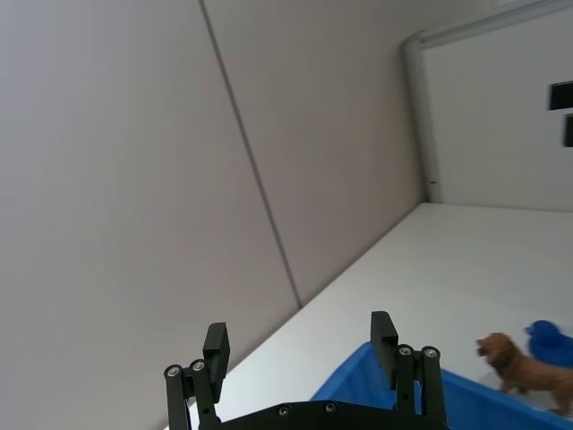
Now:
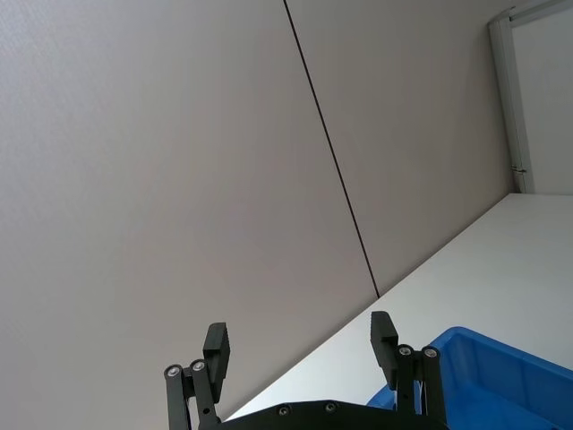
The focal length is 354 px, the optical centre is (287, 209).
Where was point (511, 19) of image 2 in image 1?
[422, 41]
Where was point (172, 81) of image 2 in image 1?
[67, 75]
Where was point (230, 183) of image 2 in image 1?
[138, 191]
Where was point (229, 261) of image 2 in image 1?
[137, 276]
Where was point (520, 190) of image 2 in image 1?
[431, 200]
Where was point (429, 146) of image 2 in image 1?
[349, 156]
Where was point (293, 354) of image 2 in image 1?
hidden
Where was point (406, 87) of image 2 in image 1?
[328, 98]
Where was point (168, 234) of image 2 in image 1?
[61, 248]
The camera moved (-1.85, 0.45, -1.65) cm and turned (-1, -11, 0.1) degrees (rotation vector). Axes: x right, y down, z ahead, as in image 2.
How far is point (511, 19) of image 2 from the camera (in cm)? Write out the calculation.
Same point in image 1: (422, 41)
Lens distortion: small
With the camera's turn undone = (422, 41) rotated by (1, 11, -0.1) degrees = (509, 16)
Shift in y = 16 - 19 = -3 px, too small to triangulate
Estimated depth: about 61.7 cm
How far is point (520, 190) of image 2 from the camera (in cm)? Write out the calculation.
Same point in image 1: (431, 200)
Lens distortion: small
With the camera's turn undone = (431, 200) rotated by (1, 11, -0.1) degrees = (518, 192)
Shift in x = 518 - 520 = -2 px, too small to triangulate
Estimated depth: about 73.8 cm
